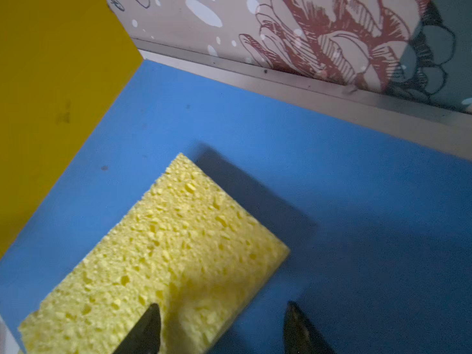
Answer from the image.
Operator: Determine the vertical component, in the gripper camera image, of the yellow sponge's offset from the gripper's pointing line. Report lengths in inches. Format: JSON Use signs: + is up.
Robot: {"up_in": 0.4}
Operator: The yellow sponge — how far ahead of the fingertips along the approach axis in inches? Format: JSON
Robot: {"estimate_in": 0.9}
Operator: How far apart sideways are the gripper tips and the yellow sponge, and in what direction in inches? Format: JSON Positive means right.
Robot: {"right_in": -1.4}
